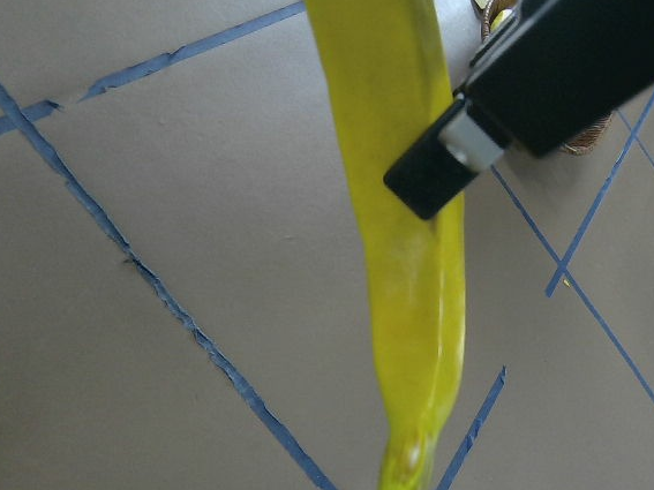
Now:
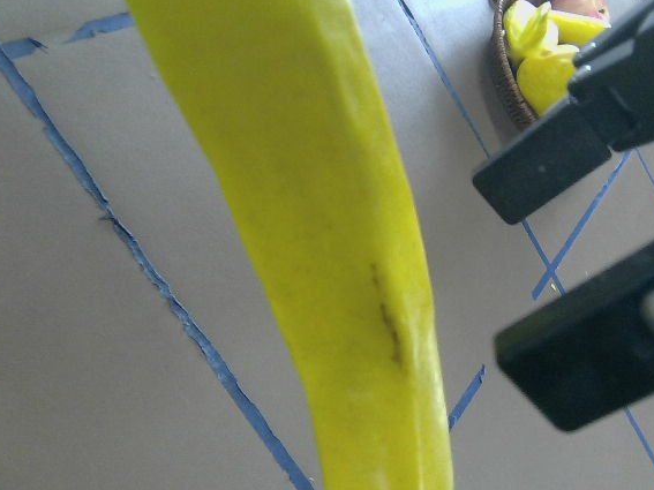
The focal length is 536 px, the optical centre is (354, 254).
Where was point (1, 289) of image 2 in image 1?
[40, 336]
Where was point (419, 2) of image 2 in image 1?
hidden
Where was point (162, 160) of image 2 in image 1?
[176, 201]
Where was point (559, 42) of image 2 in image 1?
hidden
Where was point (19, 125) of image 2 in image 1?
[43, 182]
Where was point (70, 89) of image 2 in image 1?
[87, 143]
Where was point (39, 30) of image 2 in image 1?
[55, 92]
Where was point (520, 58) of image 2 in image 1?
hidden
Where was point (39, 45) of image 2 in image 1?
[56, 106]
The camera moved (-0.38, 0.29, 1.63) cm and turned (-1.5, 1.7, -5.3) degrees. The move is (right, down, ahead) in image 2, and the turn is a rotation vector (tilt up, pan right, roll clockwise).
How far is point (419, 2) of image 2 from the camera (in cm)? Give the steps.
Match in image 1: hidden, so can't triangulate
Depth by eye ≈ 59.2 cm
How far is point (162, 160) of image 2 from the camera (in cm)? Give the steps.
Match in image 1: (176, 201)
Lens distortion: small
Without the rotation = (176, 201) rotated by (1.5, -1.7, 5.3) degrees = (164, 169)
Shift in y = 169 - 160 = 9 px, too small to triangulate
Depth by eye ≈ 35.6 cm
